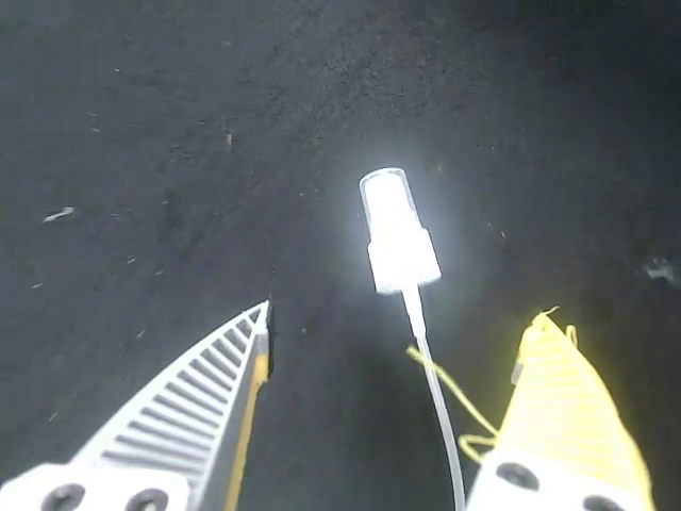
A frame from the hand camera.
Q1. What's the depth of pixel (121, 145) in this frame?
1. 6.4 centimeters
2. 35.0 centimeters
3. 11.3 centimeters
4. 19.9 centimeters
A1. 4

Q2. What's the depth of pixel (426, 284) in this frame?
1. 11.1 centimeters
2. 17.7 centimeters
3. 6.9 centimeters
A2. 2

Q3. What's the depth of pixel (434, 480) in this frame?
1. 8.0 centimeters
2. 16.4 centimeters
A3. 2

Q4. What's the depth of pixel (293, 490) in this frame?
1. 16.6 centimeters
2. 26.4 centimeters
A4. 1

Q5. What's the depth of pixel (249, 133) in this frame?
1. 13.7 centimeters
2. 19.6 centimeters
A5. 2

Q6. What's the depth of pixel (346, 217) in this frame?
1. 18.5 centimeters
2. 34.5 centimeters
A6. 1

